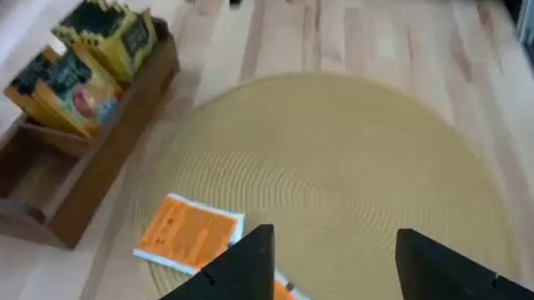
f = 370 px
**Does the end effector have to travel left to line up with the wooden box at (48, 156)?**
yes

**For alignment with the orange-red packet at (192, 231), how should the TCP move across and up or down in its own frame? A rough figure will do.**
left: 0.11 m / down: 0.10 m

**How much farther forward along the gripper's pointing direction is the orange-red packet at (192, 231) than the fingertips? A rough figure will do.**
0.19 m

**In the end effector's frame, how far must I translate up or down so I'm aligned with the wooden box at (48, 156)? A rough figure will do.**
down: 0.04 m

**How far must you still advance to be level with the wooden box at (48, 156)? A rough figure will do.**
0.24 m

